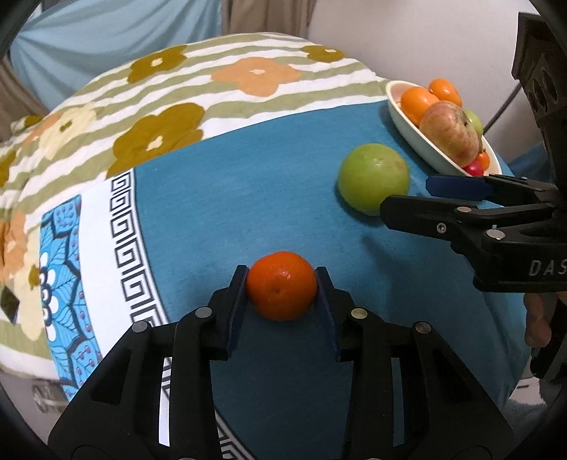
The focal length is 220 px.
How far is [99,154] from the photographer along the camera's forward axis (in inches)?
15.72

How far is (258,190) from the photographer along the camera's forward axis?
0.159 meters

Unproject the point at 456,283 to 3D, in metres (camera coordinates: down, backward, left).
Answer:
(0.056, -0.134, -0.148)

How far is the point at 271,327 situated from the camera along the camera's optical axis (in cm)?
11.4

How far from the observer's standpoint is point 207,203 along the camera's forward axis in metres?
0.150

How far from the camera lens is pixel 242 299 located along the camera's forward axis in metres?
0.094

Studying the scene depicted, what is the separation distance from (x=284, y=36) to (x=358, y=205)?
3.834 ft

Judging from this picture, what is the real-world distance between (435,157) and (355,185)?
0.114 meters

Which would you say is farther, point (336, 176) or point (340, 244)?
point (336, 176)

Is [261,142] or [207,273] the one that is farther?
[261,142]

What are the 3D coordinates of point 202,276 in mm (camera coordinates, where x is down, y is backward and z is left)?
(37, -124, 49)

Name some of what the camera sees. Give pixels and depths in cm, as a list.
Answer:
- mandarin (282,285): 9.6 cm

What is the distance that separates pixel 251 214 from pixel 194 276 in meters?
0.056

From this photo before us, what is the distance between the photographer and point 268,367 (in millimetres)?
102

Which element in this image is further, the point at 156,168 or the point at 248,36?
the point at 248,36

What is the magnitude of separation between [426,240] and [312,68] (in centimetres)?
75.5

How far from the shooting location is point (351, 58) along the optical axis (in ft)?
2.296

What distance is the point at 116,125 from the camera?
0.450 m
